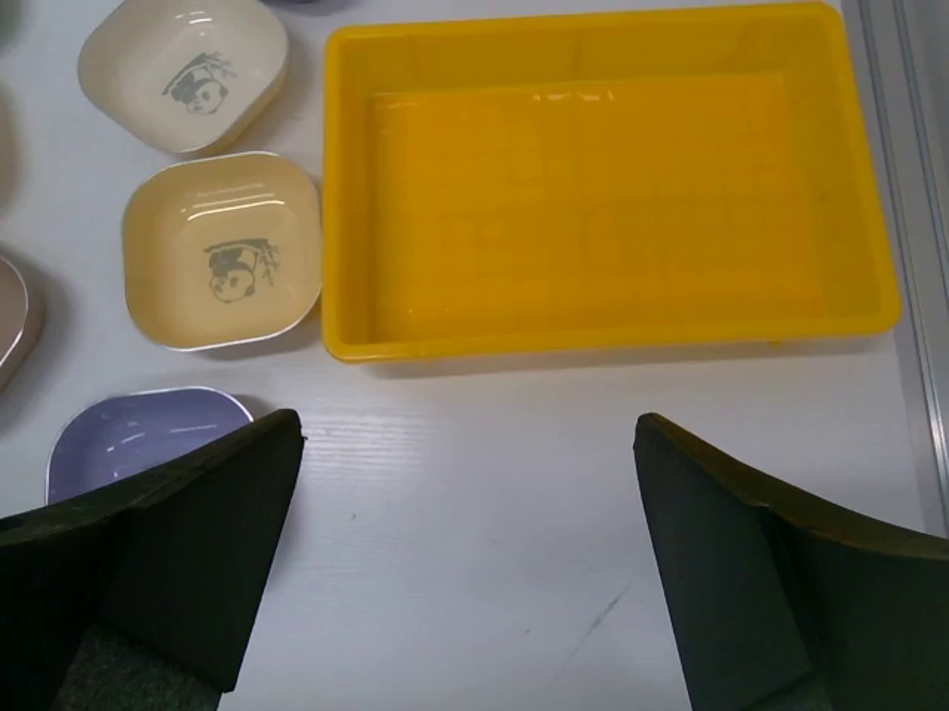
Input: If we cropped this photo down to only its left half, would the lavender plate located at [123, 436] still be in it? Answer in JSON.
Output: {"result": "yes"}
Input: If you swept your gaze across the photo from one side edge to the other, which edge, left or right, should you start from to reach the tan-yellow plate located at [223, 240] as late as possible? Answer in JSON.
Output: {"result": "right"}
